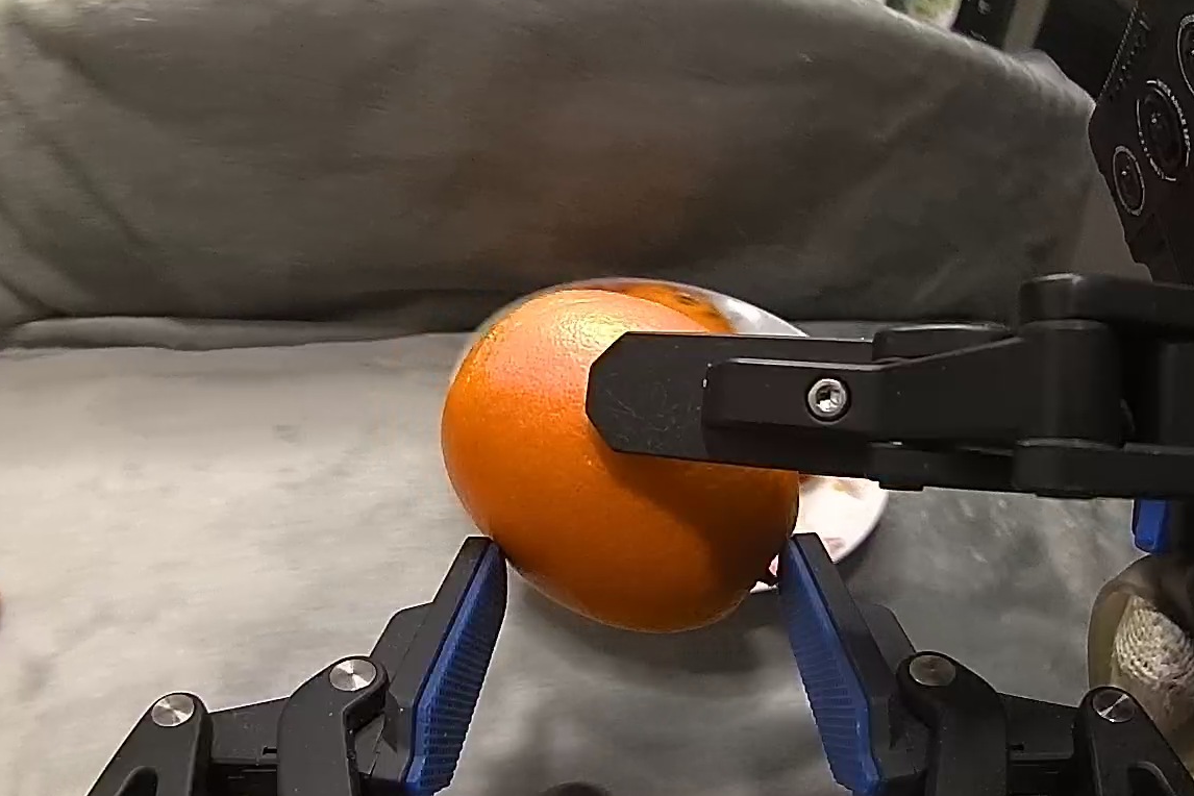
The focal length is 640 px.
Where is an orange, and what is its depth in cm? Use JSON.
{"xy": [641, 544], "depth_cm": 10.7}
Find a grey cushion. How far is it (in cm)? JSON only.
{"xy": [408, 110], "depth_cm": 23.0}
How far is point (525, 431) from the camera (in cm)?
11.1
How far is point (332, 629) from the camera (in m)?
0.181
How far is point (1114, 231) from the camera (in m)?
0.438
